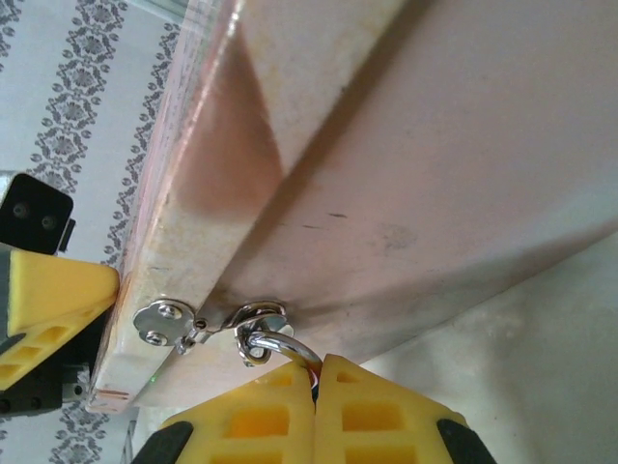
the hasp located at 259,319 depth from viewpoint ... 90 millimetres.
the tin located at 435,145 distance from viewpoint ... 53 millimetres.
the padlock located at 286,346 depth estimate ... 88 millimetres.
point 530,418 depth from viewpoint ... 85 millimetres.
